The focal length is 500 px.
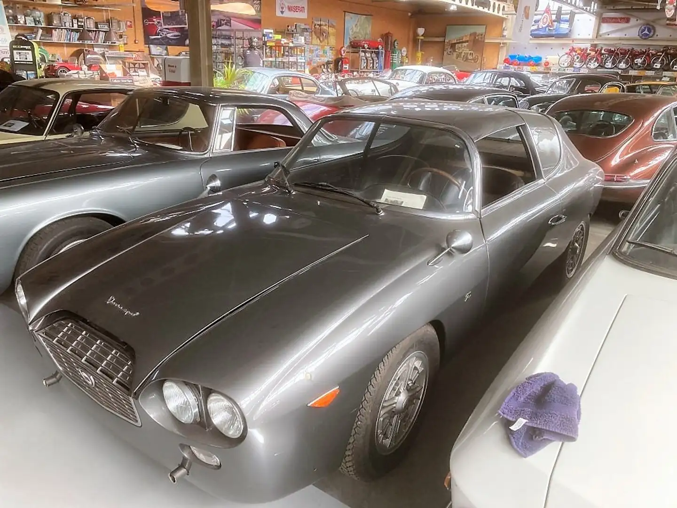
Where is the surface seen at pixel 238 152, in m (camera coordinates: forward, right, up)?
(3.79, -0.75, 0.77)

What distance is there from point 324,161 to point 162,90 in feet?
5.71

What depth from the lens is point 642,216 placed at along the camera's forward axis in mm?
2057

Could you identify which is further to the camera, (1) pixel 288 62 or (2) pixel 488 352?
(1) pixel 288 62

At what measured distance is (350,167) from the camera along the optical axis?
2.92m

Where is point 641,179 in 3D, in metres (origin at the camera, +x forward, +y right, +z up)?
(4.83, 2.91, 0.71)

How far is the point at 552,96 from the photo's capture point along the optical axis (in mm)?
8039

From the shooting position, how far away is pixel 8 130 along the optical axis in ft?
15.0

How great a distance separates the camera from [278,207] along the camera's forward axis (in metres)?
2.48

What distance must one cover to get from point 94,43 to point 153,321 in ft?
32.9

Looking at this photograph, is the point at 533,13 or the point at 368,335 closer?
the point at 368,335

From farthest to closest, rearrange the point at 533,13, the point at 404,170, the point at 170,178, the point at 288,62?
the point at 533,13, the point at 288,62, the point at 170,178, the point at 404,170

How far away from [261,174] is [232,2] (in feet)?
28.3

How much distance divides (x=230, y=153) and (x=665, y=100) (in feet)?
15.6

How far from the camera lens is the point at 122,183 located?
3.22 m

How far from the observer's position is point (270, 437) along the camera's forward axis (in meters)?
1.42

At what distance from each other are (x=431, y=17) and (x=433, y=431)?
18026mm

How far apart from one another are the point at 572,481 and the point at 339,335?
75cm

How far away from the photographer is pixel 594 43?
50.6ft

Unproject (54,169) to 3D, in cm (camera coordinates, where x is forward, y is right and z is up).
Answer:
(318, -179, 53)

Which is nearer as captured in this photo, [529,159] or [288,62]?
[529,159]

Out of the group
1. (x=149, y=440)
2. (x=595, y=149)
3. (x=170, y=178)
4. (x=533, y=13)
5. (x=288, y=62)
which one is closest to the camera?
(x=149, y=440)

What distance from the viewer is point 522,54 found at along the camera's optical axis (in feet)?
55.4
